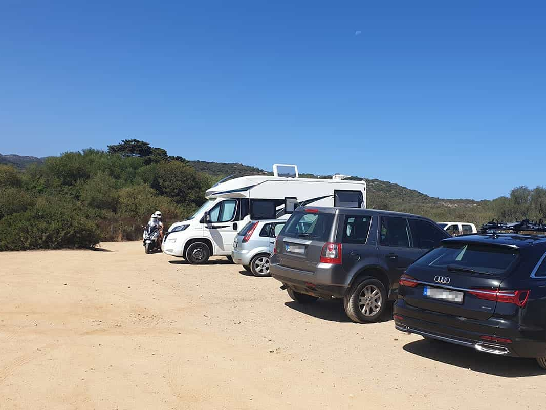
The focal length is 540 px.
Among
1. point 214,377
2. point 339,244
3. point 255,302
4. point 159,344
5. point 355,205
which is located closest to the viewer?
point 214,377

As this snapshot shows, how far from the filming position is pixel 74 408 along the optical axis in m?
4.95

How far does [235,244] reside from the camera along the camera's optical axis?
48.0 feet

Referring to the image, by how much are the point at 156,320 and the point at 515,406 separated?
18.1ft

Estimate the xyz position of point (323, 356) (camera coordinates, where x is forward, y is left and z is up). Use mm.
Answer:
(7049, -649, -1965)

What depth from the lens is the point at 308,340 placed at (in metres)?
7.92

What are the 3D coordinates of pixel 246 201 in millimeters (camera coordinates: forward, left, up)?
(17028, 817, 104)

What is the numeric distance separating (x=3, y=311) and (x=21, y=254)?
927cm

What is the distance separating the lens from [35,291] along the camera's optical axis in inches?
422

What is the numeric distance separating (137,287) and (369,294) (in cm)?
537

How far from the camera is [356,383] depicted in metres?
6.00

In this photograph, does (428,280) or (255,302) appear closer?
(428,280)

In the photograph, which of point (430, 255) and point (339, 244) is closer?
point (430, 255)

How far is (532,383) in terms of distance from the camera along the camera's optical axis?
6156 millimetres

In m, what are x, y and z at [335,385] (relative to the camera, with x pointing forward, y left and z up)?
(5.90, -0.68, -1.95)

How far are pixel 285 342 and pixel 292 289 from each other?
2.18 metres

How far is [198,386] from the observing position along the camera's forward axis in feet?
18.7

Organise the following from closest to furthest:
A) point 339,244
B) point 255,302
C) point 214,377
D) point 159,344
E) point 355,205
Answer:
1. point 214,377
2. point 159,344
3. point 339,244
4. point 255,302
5. point 355,205

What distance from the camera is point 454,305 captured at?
6524 millimetres

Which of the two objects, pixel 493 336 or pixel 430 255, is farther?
pixel 430 255

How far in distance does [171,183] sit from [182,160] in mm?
25060

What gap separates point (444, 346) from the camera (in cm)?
773

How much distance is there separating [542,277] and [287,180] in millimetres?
11305
